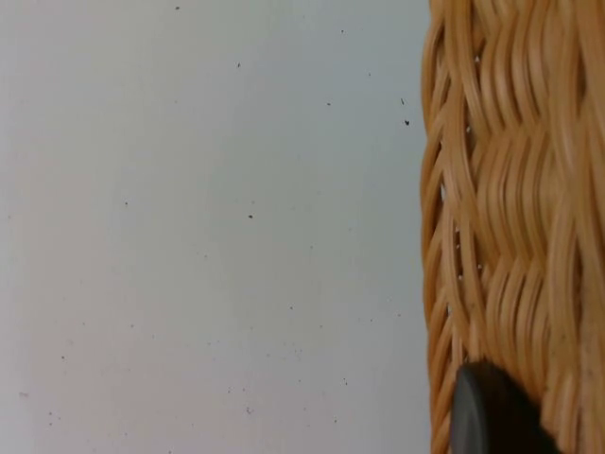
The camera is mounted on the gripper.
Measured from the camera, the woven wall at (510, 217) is 4.0in away.
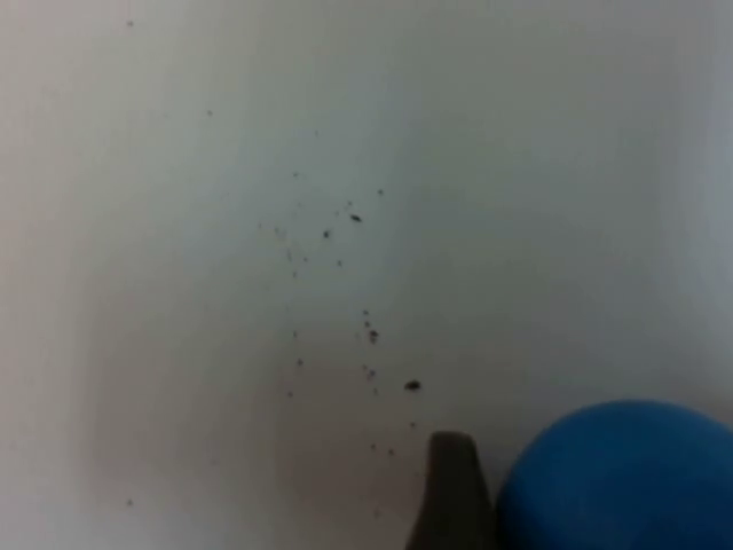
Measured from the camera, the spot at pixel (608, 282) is 4.4in away.
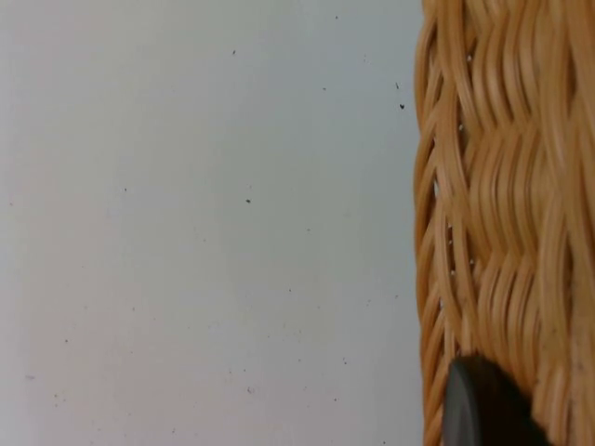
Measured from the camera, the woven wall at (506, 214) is 3.8in away.
